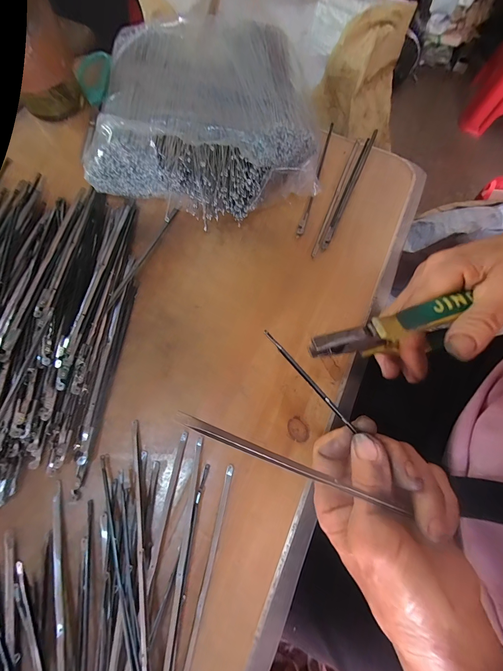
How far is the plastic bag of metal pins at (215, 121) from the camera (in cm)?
30.5
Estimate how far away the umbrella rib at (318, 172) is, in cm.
32.0
